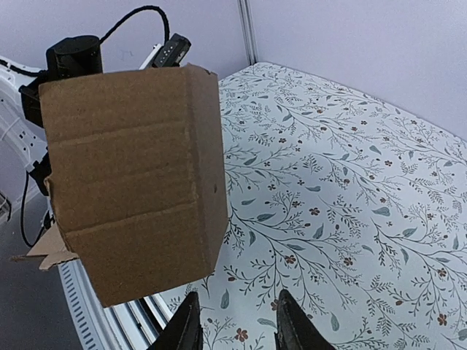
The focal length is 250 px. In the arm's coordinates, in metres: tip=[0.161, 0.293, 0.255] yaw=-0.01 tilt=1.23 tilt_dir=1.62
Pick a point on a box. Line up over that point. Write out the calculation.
Box: at (135, 183)
Going straight down, the gripper lands at: (272, 348)
Offset right in the image ≈ -0.024 m
Offset up in the image ≈ 0.025 m
Image right, in the arm's axes = (cos(yaw), sin(yaw)) = (cos(-0.01), sin(-0.01)) = (1.000, -0.010)
Image up, in the arm's axes = (-sin(yaw), cos(yaw)) = (0.010, 1.000)
Move = offset right × image right + offset up × image up = -0.024 × (1.000, -0.010) + 0.025 × (0.010, 1.000) = (-0.024, 0.025) m
Target = tip + move = (0.161, 0.293) + (-0.024, 0.025) = (0.137, 0.318) m
Length of the move = √((-0.024)² + 0.025²) = 0.035 m
Lined up before the move (within 0.02 m)? 0.035 ≥ 0.02, so no
